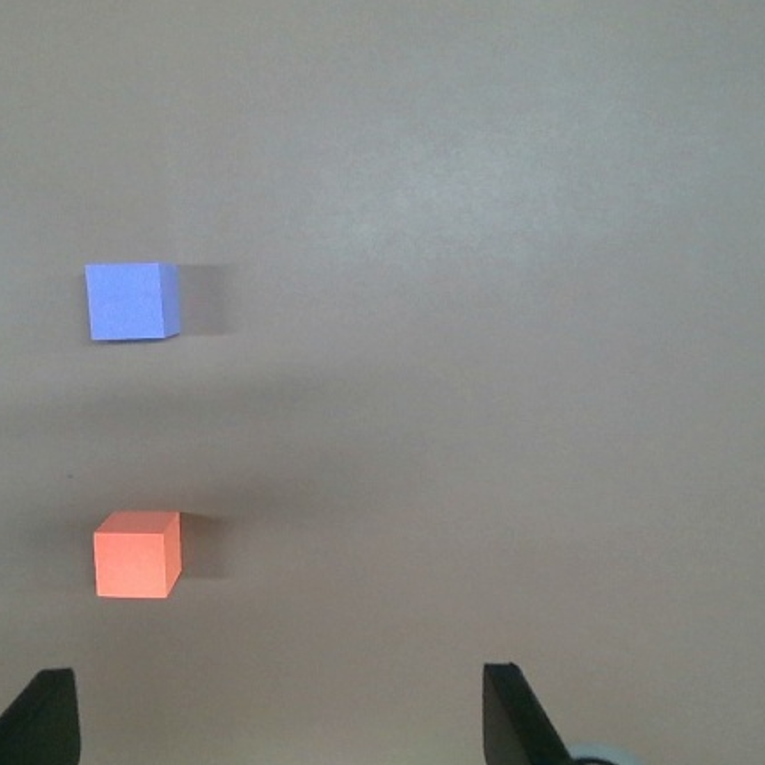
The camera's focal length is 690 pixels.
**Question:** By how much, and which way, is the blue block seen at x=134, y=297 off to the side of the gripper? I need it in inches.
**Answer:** left 5.4

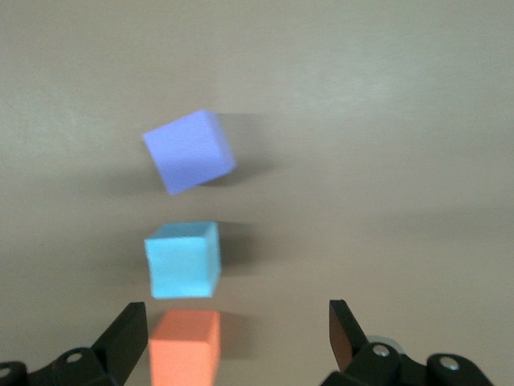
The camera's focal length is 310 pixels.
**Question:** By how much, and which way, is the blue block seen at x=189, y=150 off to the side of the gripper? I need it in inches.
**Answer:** left 1.9

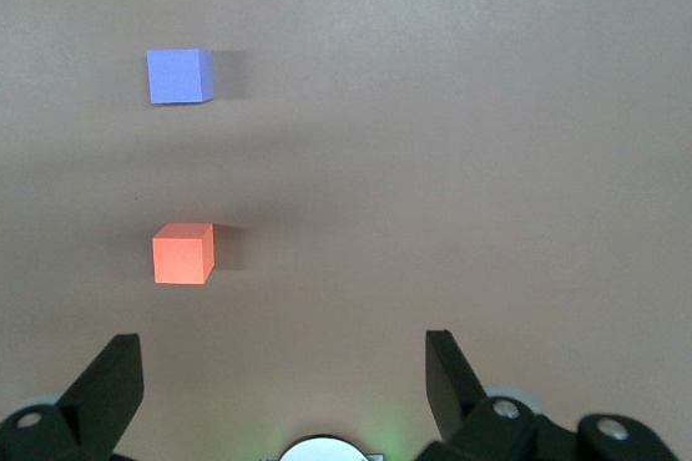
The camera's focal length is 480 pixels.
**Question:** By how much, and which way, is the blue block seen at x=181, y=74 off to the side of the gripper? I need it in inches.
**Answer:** left 5.4

